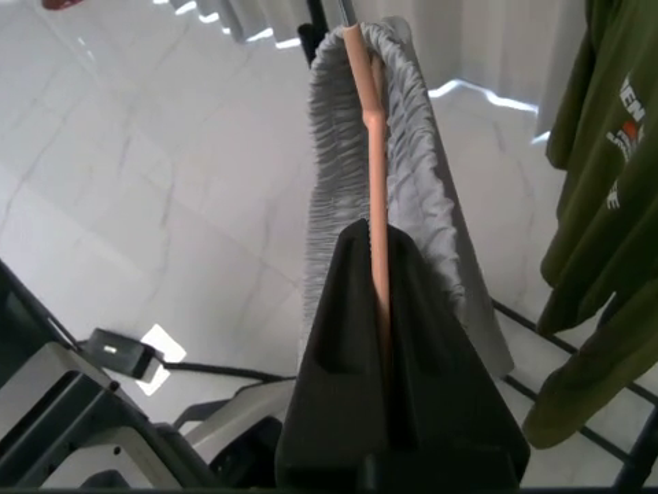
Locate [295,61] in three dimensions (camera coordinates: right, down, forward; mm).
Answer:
(-132, -738, 1756)

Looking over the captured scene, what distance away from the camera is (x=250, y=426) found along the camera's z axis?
0.853 m

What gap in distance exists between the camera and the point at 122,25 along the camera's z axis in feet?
7.200

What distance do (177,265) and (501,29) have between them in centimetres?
117.7

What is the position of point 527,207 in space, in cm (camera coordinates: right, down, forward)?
(54.8, -10.8, 121.1)

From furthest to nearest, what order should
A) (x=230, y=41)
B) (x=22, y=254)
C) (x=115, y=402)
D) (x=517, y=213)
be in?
(x=230, y=41) → (x=22, y=254) → (x=517, y=213) → (x=115, y=402)

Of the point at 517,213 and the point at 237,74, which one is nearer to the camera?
the point at 517,213

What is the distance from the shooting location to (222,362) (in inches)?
47.07

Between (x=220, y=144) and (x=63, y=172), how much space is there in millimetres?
657

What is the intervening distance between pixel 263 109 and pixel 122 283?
2.611ft

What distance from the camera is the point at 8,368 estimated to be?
1.495ft

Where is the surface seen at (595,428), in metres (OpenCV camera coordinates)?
(0.572, 0.390, 0.929)

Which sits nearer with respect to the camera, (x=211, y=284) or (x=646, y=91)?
(x=646, y=91)

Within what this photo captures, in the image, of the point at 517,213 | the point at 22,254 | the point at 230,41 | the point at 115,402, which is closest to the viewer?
the point at 115,402

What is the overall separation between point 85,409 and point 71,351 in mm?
67

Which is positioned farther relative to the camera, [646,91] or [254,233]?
[254,233]

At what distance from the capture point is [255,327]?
1228 mm

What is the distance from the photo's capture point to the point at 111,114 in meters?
1.861

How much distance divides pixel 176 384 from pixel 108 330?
308mm

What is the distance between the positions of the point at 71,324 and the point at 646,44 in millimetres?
1509

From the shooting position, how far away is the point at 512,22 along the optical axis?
117.9 cm

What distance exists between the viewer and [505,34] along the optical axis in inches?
48.14

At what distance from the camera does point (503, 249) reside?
1.169 metres
